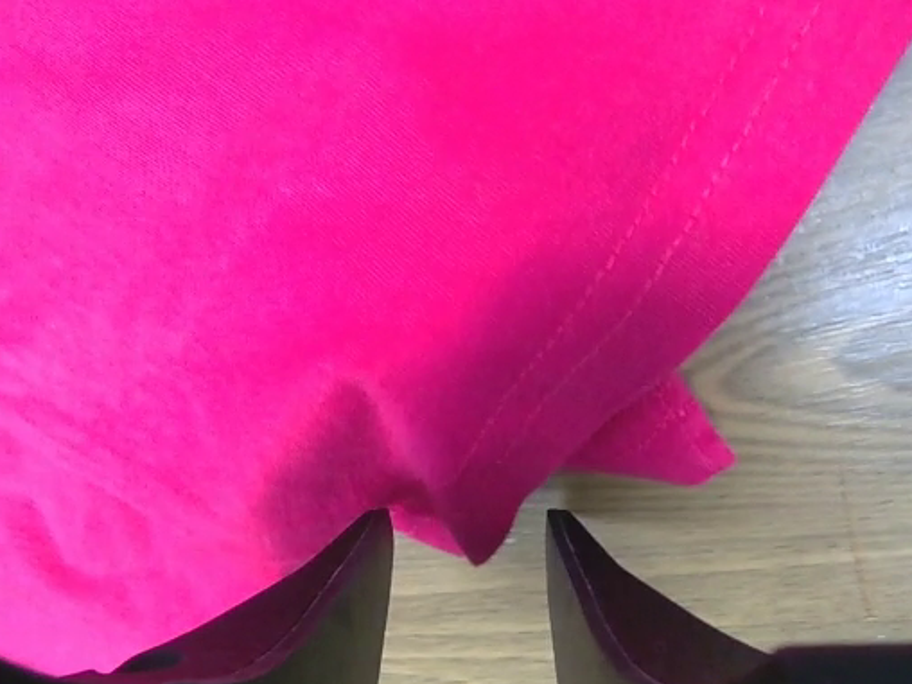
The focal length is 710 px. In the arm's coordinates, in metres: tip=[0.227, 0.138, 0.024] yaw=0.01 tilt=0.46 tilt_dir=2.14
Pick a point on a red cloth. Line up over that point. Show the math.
Red cloth: at (277, 268)
Where the gripper would land: (473, 514)
Error right in the picture ≈ -0.038 m
Error up in the picture ≈ 0.052 m
Picture right, in the arm's axes = (cos(yaw), sin(yaw)) = (cos(0.01), sin(0.01)) = (1.000, 0.010)
Picture up, in the arm's axes = (-sin(yaw), cos(yaw)) = (-0.010, 1.000)
Move = error right × picture right + error up × picture up = -0.038 × (1.000, 0.010) + 0.052 × (-0.010, 1.000) = (-0.039, 0.052) m
New position = tip + move = (0.227, 0.138) + (-0.039, 0.052) = (0.188, 0.190) m
Distance to move = √((-0.039)² + 0.052²) = 0.065 m
Lined up before moving (within 0.02 m)? 0.065 ≥ 0.02, so no
